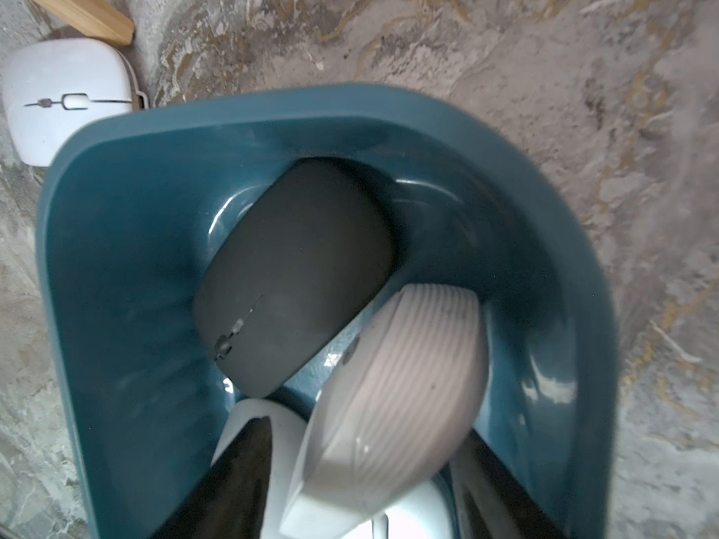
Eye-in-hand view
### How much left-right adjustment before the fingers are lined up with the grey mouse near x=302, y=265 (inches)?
0.9 inches to the left

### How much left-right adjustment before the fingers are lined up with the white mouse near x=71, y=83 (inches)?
5.5 inches to the left

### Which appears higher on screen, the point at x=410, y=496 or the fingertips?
the fingertips

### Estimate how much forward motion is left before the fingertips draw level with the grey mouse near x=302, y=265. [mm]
approx. 49 millimeters

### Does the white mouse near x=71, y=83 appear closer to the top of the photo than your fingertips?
yes

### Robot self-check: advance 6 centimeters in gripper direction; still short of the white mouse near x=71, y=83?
yes

